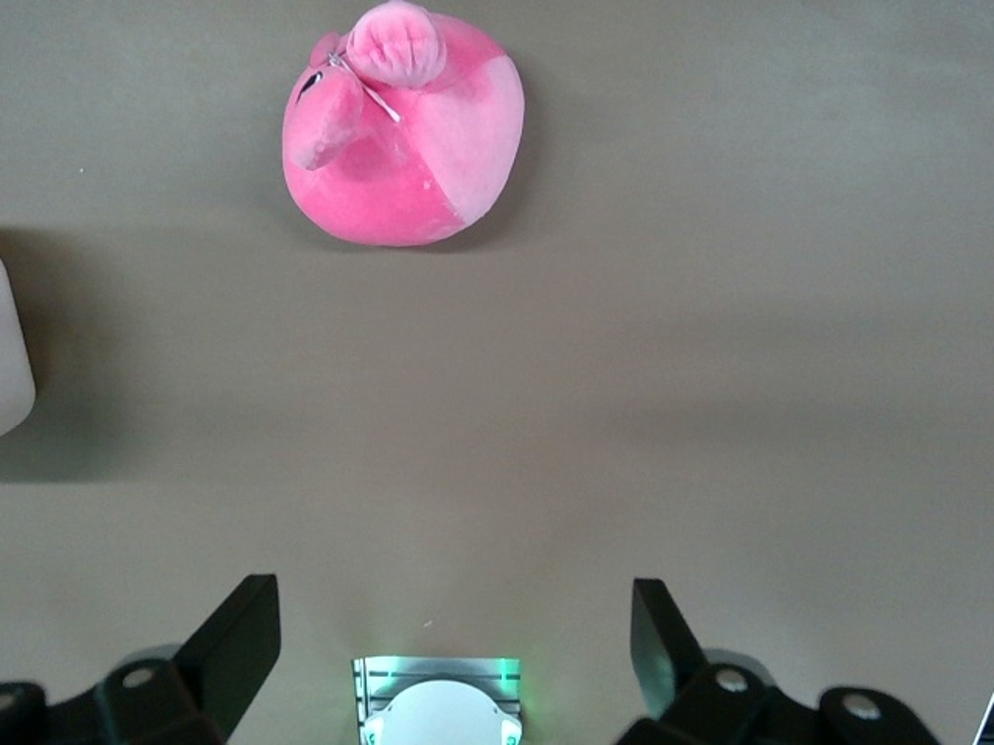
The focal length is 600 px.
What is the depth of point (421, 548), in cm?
64.5
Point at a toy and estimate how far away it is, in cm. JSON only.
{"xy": [406, 115], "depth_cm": 36.5}
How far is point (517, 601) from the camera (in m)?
0.668
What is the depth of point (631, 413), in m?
0.595
